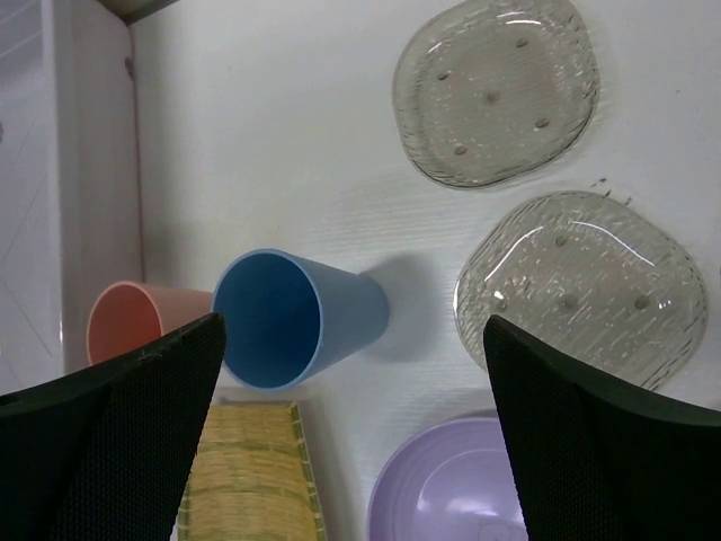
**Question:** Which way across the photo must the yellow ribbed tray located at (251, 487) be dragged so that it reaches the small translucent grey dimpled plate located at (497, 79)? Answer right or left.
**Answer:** Right

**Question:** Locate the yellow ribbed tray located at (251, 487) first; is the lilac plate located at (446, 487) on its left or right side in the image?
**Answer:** Right

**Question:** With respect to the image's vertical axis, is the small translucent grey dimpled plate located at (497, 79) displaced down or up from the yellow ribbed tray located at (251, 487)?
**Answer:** Up

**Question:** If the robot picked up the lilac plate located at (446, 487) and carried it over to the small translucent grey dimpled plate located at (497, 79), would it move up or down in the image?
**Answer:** Up

